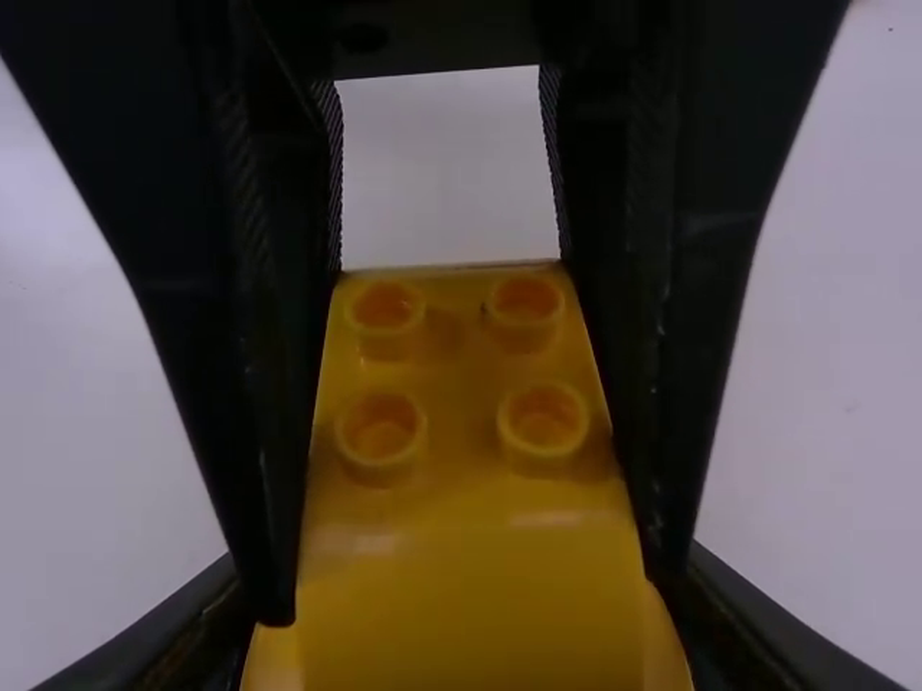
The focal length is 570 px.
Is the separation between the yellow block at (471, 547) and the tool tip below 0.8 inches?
No
